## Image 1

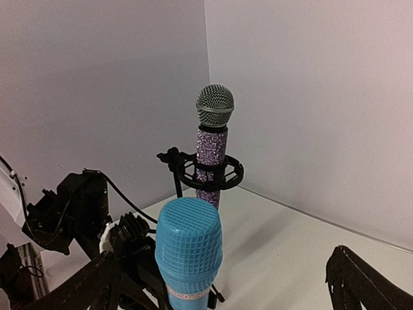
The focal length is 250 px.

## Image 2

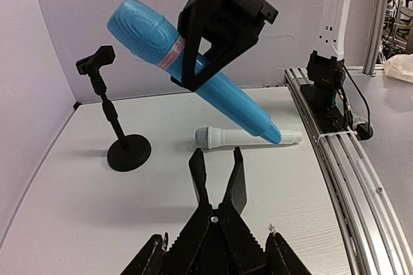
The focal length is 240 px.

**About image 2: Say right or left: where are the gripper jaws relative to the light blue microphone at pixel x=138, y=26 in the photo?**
Right.

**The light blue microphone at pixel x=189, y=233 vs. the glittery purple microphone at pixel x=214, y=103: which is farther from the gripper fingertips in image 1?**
The glittery purple microphone.

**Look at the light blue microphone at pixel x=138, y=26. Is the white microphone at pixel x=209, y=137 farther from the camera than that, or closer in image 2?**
Farther.

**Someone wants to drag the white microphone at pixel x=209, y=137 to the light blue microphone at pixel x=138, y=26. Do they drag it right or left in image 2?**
Left.

